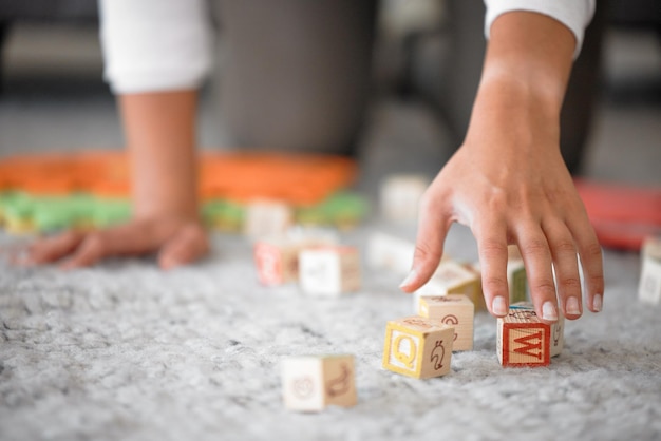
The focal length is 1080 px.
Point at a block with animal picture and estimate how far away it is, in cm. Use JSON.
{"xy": [318, 382], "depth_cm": 62.1}
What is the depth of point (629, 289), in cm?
84.9
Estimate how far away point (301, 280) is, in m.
0.854
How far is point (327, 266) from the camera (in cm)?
83.3
